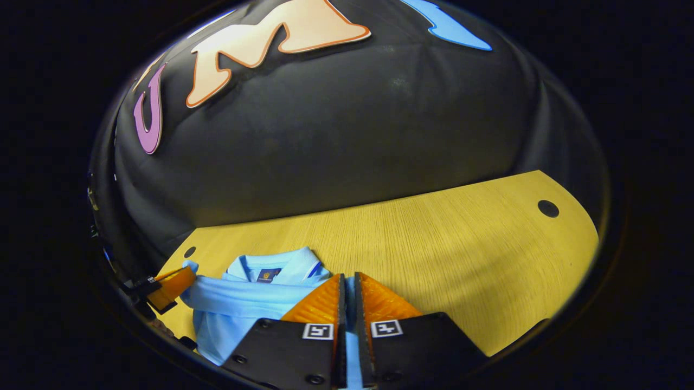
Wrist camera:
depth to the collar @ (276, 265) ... 24.3 centimetres.
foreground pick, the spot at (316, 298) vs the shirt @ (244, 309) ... The spot at (316, 298).
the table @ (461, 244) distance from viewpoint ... 19.0 centimetres.
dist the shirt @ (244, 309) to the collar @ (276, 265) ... 10.5 centimetres.
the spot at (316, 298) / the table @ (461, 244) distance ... 19.7 centimetres.
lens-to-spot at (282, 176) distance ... 29.0 centimetres.
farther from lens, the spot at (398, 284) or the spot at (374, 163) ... The spot at (374, 163).
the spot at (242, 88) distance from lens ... 18.7 centimetres.
